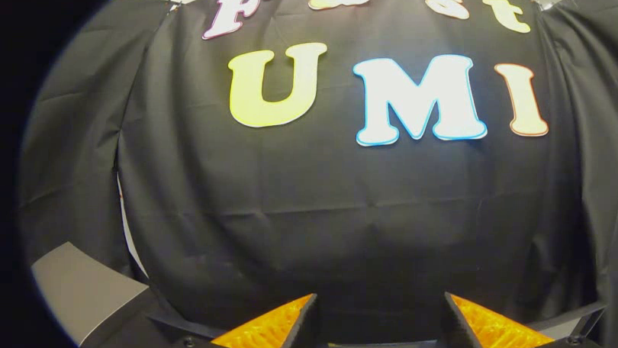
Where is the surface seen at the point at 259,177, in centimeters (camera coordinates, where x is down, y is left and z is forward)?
(0.9, 14.6, 72.7)

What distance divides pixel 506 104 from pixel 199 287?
1219 mm

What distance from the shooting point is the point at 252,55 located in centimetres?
76.0

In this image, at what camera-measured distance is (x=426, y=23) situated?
60.0cm

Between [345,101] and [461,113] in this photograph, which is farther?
[345,101]

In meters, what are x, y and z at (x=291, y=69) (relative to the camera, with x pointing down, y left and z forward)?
(-0.371, 0.078, 0.726)

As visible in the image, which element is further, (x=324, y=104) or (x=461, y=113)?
(x=324, y=104)

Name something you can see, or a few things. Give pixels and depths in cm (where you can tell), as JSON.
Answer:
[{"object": "black cloth wall", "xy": [378, 222], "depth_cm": 61.8}, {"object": "grey panel", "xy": [81, 291]}]

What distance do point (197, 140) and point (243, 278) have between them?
0.526 m

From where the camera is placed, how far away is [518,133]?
1.681 ft

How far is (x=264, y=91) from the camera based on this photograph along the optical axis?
2.438 feet

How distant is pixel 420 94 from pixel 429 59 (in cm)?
14.2

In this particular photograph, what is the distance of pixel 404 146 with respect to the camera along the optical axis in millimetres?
607

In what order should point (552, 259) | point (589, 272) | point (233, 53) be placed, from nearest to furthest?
point (589, 272) → point (552, 259) → point (233, 53)

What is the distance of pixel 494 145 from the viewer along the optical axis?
53.5cm

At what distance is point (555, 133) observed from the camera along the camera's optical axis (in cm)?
47.1

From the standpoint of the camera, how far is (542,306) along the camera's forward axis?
17.22 inches

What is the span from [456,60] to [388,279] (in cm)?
75.6
